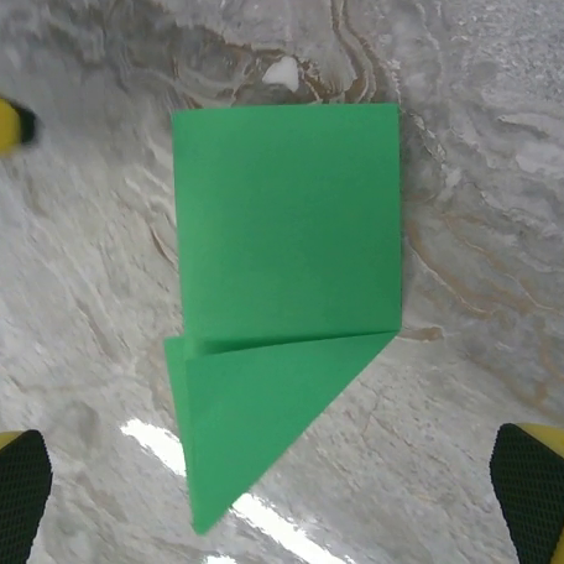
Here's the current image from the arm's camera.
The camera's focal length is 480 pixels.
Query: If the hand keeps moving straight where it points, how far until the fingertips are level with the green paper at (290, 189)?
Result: Roughly 5.0 in.
